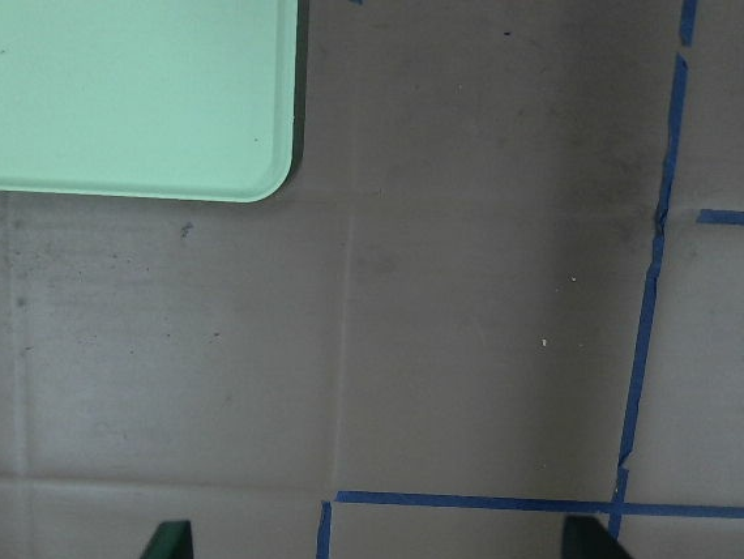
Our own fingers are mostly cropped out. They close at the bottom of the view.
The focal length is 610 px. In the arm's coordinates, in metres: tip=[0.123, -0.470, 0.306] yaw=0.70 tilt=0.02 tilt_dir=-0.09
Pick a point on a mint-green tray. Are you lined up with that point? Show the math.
Mint-green tray: pixel (162, 98)
Where the gripper would land: (342, 344)
Offset right in the picture: about -0.125 m
Offset up in the picture: about 0.182 m
Picture right, in the arm's axes = (cos(yaw), sin(yaw)) = (cos(0.70), sin(0.70)) = (0.765, 0.644)
Picture up, in the arm's axes = (-sin(yaw), cos(yaw)) = (-0.644, 0.765)
Move = offset right * picture right + offset up * picture up = -0.125 * (0.765, 0.644) + 0.182 * (-0.644, 0.765) = (-0.213, 0.059) m
Goal = tip + move = (0.123, -0.470) + (-0.213, 0.059) = (-0.090, -0.411) m
Length of the move = sqrt((-0.213)^2 + 0.059^2) = 0.221 m
Lined up (within 0.02 m)? 0.221 >= 0.02, so no
